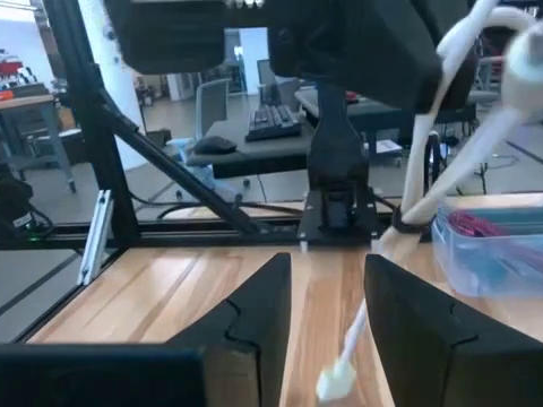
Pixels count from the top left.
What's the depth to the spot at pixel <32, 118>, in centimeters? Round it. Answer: 393 centimeters.
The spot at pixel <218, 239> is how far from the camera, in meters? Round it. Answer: 0.61 meters.
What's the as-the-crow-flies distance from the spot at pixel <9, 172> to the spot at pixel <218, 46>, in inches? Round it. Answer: 26 inches.
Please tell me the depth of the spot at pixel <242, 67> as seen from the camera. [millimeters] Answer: 3949 millimeters.
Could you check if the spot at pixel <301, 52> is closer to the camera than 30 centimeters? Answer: Yes.
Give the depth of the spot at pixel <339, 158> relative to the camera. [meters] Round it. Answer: 0.52 meters.
